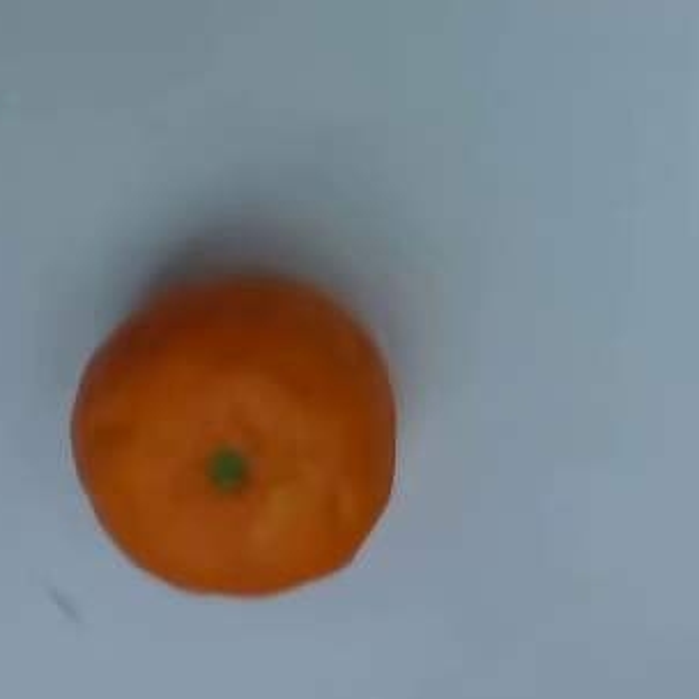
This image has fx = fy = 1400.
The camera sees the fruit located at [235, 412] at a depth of 11 in.
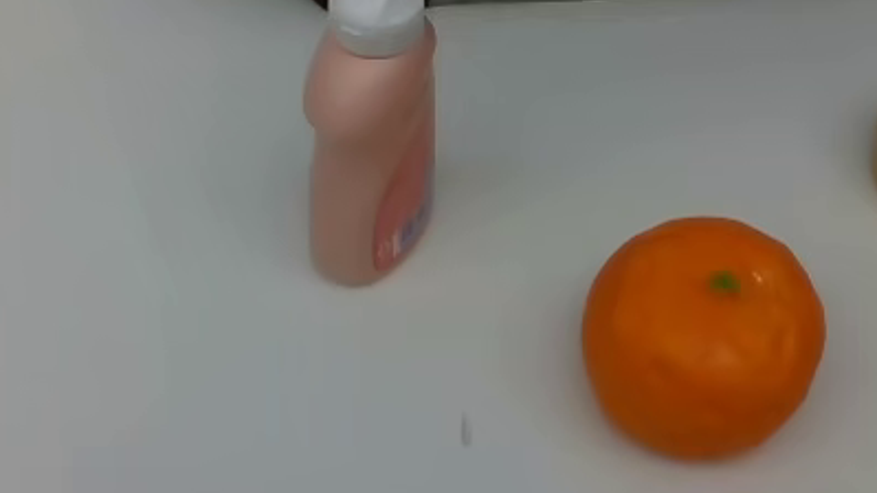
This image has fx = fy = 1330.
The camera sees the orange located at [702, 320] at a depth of 15 in.
